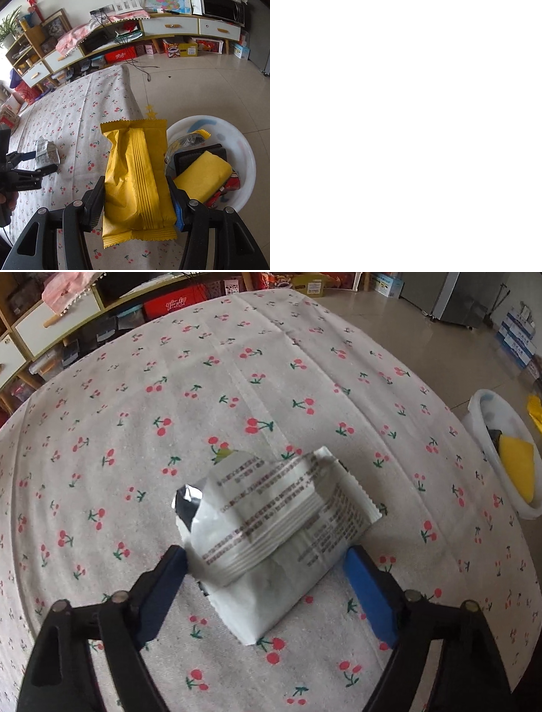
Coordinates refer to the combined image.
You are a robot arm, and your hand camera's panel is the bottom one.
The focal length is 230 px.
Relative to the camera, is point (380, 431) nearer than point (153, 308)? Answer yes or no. yes
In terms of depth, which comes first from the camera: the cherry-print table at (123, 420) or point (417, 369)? the cherry-print table at (123, 420)
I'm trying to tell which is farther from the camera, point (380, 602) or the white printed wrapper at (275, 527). the white printed wrapper at (275, 527)
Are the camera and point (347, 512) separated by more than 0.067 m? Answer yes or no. yes
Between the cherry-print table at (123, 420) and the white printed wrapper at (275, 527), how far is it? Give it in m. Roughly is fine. roughly 0.14 m
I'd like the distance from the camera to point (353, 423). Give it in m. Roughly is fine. roughly 0.15 m
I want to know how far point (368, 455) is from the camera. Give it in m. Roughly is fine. roughly 0.14 m
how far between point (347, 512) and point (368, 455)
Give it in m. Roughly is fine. roughly 0.05 m
